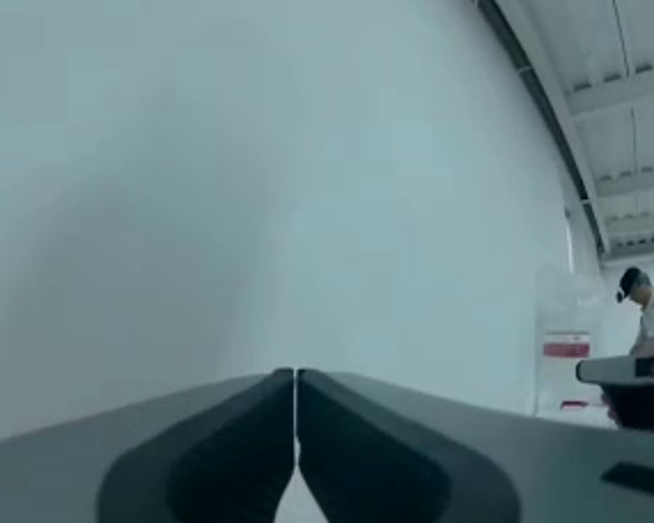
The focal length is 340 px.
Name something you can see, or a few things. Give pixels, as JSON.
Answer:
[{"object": "person", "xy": [652, 306]}]

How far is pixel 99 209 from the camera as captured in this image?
305mm

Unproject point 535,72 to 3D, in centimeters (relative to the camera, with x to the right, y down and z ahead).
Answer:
(138.0, -115.5, 185.9)

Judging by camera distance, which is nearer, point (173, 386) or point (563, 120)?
point (173, 386)

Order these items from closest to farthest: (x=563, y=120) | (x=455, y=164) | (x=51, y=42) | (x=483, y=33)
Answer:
(x=51, y=42) < (x=455, y=164) < (x=483, y=33) < (x=563, y=120)

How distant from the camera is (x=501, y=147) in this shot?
4.287ft

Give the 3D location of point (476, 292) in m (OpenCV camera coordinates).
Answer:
(0.419, 0.094, 0.958)

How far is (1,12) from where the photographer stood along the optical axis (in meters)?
0.209

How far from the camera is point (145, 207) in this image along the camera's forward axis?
13.41 inches

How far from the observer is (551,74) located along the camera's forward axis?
1850mm

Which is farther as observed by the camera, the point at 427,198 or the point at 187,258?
the point at 427,198

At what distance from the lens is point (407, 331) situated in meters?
0.690

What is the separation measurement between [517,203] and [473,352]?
2.530 feet

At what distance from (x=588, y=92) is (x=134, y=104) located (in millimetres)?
3128

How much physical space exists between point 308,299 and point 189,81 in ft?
1.123

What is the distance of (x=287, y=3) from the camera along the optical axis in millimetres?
509

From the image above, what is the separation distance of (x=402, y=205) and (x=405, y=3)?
662 mm

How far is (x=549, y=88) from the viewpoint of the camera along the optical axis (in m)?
1.991
